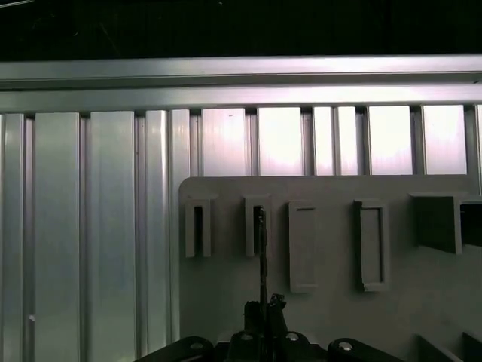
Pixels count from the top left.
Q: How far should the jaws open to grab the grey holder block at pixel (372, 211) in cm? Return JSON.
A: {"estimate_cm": 2.0}
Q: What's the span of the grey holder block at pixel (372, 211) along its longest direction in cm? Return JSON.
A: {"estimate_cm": 5.9}
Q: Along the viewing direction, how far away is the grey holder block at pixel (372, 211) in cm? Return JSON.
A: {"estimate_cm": 19.6}
